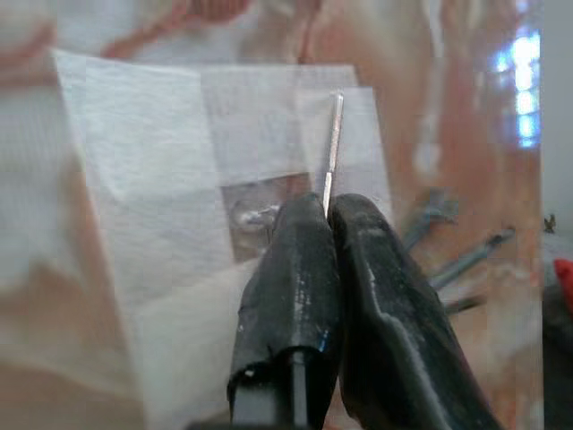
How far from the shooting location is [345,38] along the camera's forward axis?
13.3 cm

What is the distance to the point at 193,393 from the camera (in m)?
0.11

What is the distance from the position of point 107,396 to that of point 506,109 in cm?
21.5

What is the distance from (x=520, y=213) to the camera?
0.20 metres

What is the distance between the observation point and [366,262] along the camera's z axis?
6.4 cm

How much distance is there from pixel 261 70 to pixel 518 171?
16.1 centimetres

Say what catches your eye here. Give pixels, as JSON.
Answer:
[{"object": "thin metal ring", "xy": [332, 143]}]

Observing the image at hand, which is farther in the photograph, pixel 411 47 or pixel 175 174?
pixel 411 47

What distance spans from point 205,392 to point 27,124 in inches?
3.51

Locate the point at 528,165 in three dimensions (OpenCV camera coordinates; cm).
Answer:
(13.9, -2.4, 20.2)

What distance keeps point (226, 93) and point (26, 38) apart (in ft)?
0.17

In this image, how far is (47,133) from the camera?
88 mm

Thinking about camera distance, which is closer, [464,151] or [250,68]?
[250,68]

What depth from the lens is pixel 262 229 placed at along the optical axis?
0.12m

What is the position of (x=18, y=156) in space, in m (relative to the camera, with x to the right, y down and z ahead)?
(-0.063, -0.012, 0.086)

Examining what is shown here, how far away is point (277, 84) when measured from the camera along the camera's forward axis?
0.12m

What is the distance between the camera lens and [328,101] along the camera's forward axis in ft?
0.43

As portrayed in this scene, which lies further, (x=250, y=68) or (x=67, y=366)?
(x=250, y=68)
